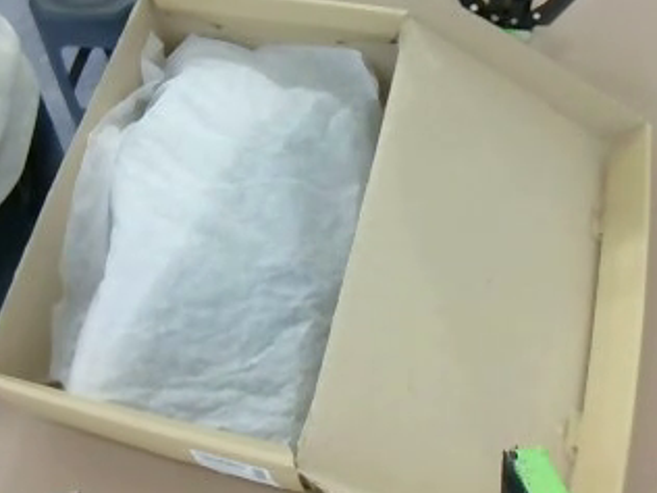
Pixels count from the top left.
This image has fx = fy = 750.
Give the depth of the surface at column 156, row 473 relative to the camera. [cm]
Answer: 52.0 centimetres
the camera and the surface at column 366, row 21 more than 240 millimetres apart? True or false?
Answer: True
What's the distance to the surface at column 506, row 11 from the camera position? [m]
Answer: 0.585 metres
